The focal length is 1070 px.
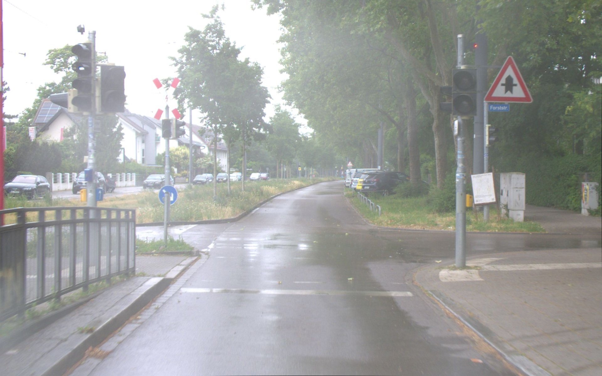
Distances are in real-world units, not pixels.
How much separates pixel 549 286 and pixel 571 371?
5870 mm

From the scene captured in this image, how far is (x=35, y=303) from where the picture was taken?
30.1 ft

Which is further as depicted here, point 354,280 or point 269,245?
point 269,245

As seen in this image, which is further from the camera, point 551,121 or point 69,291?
point 551,121

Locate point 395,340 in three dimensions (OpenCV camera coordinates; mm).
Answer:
(915, 1471, 10200)

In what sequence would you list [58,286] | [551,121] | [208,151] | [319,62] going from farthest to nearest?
[319,62] > [551,121] > [208,151] > [58,286]

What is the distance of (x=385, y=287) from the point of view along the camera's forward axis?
47.1 ft

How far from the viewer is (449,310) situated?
1221 centimetres

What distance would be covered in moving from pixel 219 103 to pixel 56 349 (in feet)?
97.1

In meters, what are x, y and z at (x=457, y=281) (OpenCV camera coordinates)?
(2.21, 1.35, 15.01)

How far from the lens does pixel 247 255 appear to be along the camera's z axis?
31865 millimetres

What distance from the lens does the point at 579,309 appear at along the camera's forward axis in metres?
11.7

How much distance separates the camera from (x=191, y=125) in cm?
3188

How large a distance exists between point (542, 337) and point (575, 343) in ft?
1.31

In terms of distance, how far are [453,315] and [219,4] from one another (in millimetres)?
21000

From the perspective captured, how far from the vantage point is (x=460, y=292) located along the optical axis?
13.7 m

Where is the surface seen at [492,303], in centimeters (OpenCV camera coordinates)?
(225, 138, 1249)

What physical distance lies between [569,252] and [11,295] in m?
13.6

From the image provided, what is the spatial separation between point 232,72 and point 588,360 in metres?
29.7

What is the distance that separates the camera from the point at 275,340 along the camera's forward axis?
975 cm

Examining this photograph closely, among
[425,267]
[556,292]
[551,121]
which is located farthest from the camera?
[551,121]

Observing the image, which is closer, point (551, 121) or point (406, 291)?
point (406, 291)

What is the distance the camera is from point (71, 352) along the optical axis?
8.18 meters
